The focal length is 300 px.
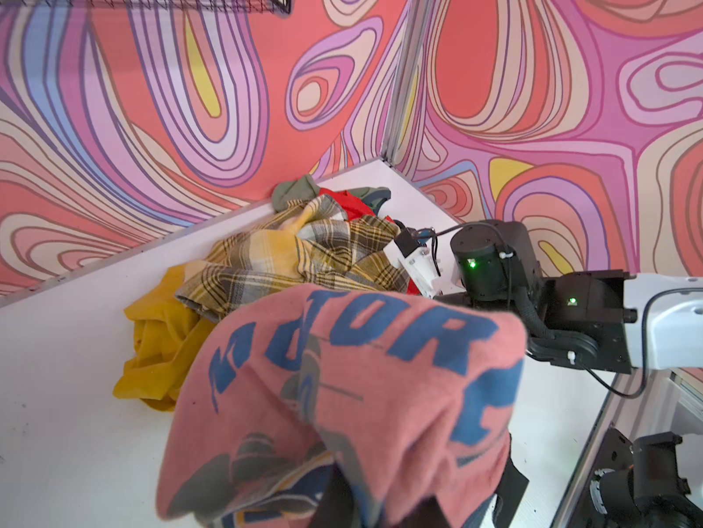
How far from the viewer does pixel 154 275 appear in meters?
0.53

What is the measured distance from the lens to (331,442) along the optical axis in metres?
0.07

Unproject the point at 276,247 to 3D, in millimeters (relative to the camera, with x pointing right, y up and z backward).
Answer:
(-100, 22, -410)

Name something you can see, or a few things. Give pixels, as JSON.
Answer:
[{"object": "blue lettering", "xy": [362, 333]}]

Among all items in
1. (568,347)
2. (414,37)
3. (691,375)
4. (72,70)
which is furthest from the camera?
(414,37)

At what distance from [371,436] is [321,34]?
67.6cm

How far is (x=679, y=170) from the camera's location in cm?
41.4

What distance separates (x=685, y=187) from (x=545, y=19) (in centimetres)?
34.2

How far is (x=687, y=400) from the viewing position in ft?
1.62

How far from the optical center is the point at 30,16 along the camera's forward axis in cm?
35.5

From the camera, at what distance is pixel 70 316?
477mm

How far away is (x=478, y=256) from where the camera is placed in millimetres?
279

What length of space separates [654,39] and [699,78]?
3.11 inches

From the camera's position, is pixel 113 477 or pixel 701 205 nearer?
pixel 113 477

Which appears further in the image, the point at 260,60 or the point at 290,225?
the point at 260,60

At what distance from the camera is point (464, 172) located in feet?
2.38

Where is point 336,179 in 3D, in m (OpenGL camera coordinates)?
(-0.035, 0.205, -0.772)

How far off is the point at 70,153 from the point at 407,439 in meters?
0.60
